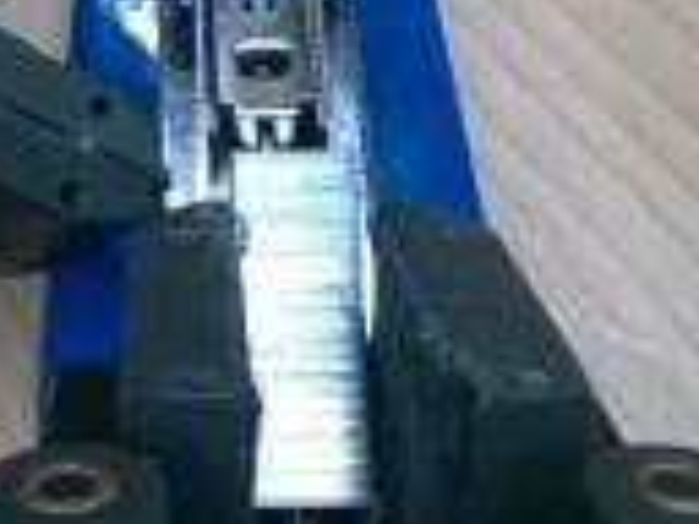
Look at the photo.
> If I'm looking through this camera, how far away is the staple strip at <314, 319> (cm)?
9.9 cm.
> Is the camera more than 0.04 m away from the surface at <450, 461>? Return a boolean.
True
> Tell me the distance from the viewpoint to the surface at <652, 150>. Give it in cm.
16.9 cm.
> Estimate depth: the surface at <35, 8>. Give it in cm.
17.3 cm.
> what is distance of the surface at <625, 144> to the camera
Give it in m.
0.169 m.
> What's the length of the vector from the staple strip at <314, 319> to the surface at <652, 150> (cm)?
8.5 cm.
